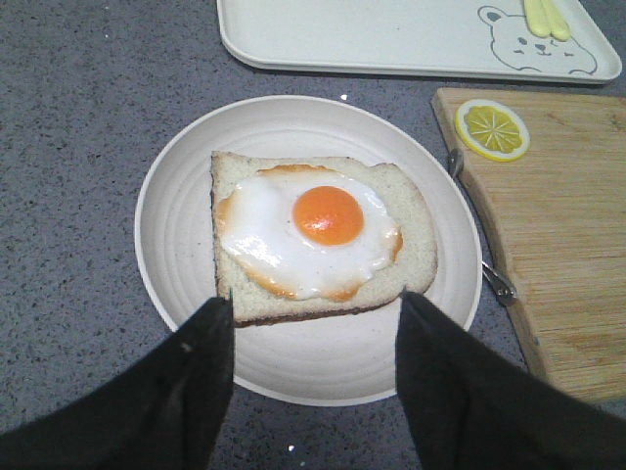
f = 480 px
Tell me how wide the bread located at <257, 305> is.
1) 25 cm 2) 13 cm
2)
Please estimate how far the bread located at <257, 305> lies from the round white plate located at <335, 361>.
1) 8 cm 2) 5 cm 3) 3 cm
2)
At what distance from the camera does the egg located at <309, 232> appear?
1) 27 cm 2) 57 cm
1)
